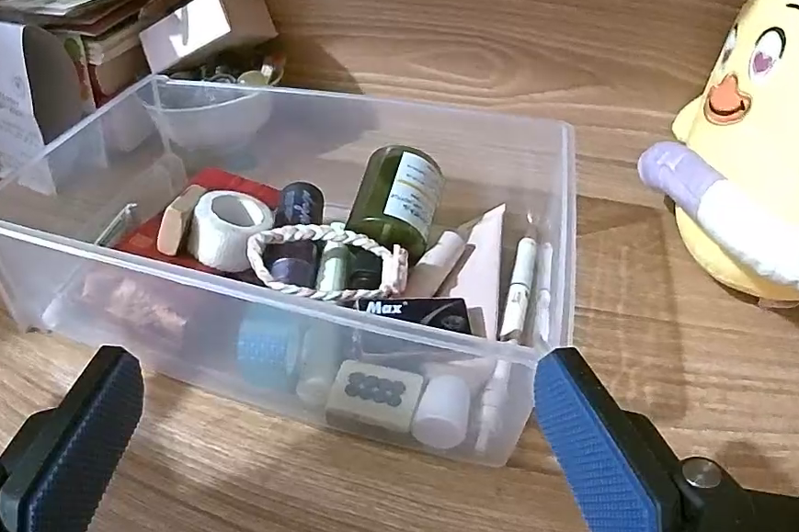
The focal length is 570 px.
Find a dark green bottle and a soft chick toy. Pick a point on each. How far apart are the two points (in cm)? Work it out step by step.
Dark green bottle: at (399, 193), depth ≈ 27.7 cm
Soft chick toy: at (793, 156), depth ≈ 19.2 cm
Gap in the image plane ≈ 17.3 cm
Depth gap = 27.7 − 19.2 = 8.5 cm
Straight-line distance = √(gap in the image plane² + depth gap²) = √(17.3² + 8.5²) = 19.3 cm
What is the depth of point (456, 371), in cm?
17.2
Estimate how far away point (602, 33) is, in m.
0.338
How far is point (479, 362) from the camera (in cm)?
16.5
